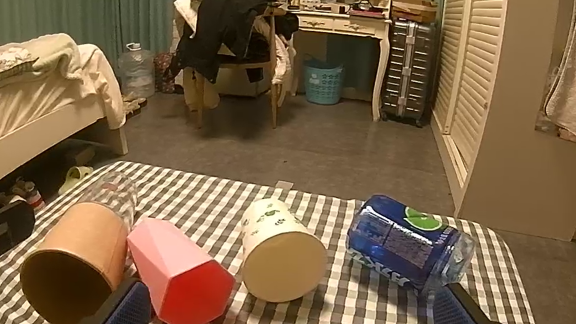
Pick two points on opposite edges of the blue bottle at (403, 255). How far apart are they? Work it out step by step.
Real size ≈ 6.6 cm
Opposite edges: (392, 279), (425, 213)
Apparent size = √((425 - 392)² + (279 - 213)²) = 74 px
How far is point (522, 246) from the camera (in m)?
1.13
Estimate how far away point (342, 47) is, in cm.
246.3
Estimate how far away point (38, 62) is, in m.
0.96
